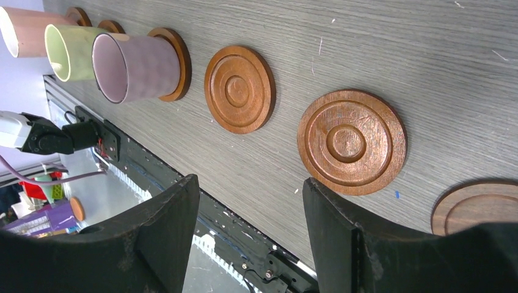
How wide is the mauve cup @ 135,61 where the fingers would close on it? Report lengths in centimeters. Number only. 8.1
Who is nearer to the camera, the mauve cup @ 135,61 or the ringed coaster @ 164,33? mauve cup
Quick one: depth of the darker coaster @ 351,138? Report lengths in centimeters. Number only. 26.4
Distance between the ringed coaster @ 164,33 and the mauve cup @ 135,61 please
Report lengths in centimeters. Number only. 8.2
